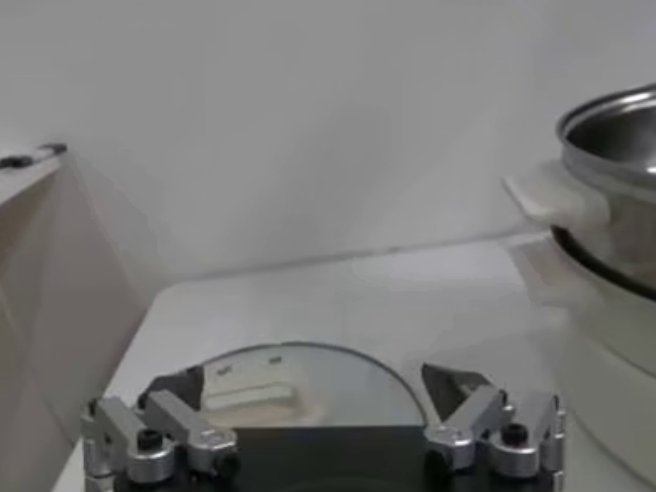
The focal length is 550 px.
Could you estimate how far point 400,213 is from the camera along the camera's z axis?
0.749 m

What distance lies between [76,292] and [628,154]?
0.709 m

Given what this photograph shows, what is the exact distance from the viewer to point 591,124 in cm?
44.4

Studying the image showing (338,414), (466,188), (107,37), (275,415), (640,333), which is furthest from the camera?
(466,188)

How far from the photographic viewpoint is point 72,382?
2.778 ft

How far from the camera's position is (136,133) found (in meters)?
0.698

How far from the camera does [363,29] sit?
2.153 feet

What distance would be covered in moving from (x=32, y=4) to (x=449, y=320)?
24.13 inches

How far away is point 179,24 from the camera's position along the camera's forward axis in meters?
0.649

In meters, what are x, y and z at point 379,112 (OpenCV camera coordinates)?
(0.062, -0.166, 0.695)

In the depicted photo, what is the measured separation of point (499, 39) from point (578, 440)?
0.458 meters

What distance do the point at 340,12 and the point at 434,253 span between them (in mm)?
326

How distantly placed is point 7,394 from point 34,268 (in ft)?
0.791

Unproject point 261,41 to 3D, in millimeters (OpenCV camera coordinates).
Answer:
(-81, -247, 659)

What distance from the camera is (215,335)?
2.072ft

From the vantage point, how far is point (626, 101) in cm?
46.6

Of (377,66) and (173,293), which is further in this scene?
(173,293)

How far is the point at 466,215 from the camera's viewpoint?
752 millimetres

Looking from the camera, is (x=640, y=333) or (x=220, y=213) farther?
(x=220, y=213)

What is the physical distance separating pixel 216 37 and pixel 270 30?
6.6cm

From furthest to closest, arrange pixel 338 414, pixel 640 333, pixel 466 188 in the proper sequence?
1. pixel 466 188
2. pixel 338 414
3. pixel 640 333

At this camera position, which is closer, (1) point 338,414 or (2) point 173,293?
(1) point 338,414

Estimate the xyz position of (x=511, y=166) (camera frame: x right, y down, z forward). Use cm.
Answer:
(23.4, -10.2, 72.7)
